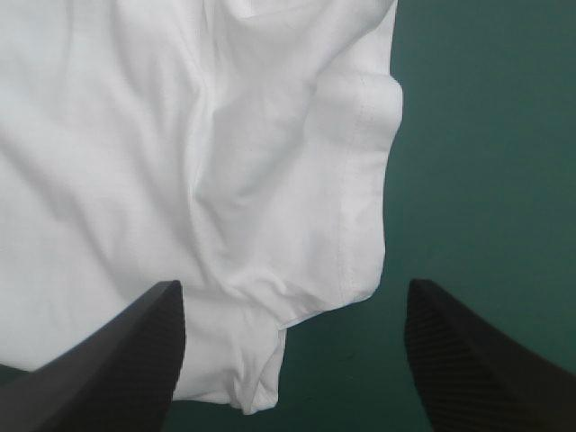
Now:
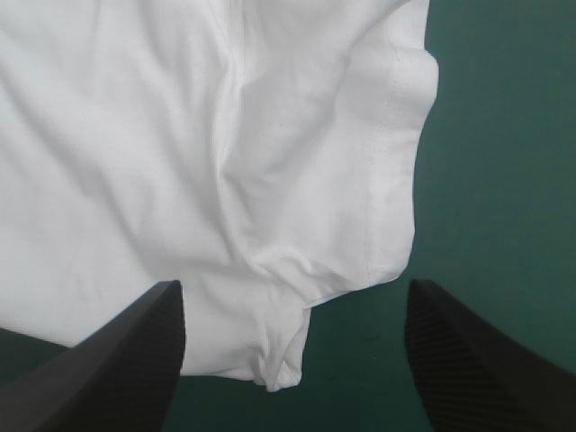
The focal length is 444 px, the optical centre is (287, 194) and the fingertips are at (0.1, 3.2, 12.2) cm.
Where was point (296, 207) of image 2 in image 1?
[269, 229]
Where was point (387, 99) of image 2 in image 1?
[354, 123]
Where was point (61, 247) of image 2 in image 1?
[32, 272]
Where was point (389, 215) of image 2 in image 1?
[360, 235]
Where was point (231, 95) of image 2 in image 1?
[203, 120]
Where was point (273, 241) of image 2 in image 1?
[246, 263]
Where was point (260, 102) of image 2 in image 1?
[231, 127]
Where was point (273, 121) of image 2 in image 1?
[243, 146]
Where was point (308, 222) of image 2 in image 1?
[281, 244]
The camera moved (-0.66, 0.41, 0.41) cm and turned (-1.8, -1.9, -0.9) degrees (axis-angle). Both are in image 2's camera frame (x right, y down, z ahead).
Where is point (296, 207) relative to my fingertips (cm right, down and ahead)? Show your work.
Match in image 1: (269, 229)
Lens distortion: small
Corrected for the turn = (269, 229) rotated by (1.8, 1.9, 0.9) degrees = (283, 215)
Shift in x = 283 − 296 = -13 px
Pixels from centre = 283 − 287 = -4 px
Depth = (focal length × move right − pixels from centre × move ahead) / shift = (444 × (-0.66) − (-4) × 0.41) / (-13) = (-293.04 − (-1.64)) / (-13) = -291.4 / (-13) = 22.4 cm
Right of the camera = (x − centre x) × depth / focal length = (296 − 287) × 22.4 / 444 = 0.5 cm
Down from the camera = (y − centre y) × depth / focal length = (207 − 194) × 22.4 / 444 = 0.7 cm
Offset = (right, down, depth) − fingertips = (0.5, 0.7, 22.4) − (0.1, 3.2, 12.2) = (0.4, -2.5, 10.2) cm
Would the fingertips close on that exact spot? no
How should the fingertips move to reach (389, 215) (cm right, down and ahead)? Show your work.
Match in image 1: (360, 235)
Lens distortion: small
Corrected for the turn = (360, 235) rotated by (1.8, 1.9, 0.9) degrees = (374, 222)
Shift in x = 374 − 389 = -15 px
Pixels from centre = 374 − 287 = 87 px
Depth = (focal length × move right − pixels from centre × move ahead) / shift = (444 × (-0.66) − 87 × 0.41) / (-15) = (-293.04 − 35.67) / (-15) = -328.71 / (-15) = 21.9 cm
Right of the camera = (x − centre x) × depth / focal length = (389 − 287) × 21.9 / 444 = 5.0 cm
Down from the camera = (y − centre y) × depth / focal length = (215 − 194) × 21.9 / 444 = 1.0 cm
Offset = (right, down, depth) − fingertips = (5.0, 1.0, 21.9) − (0.1, 3.2, 12.2) = (4.9, -2.2, 9.7) cm
Would the fingertips close on that exact spot? no
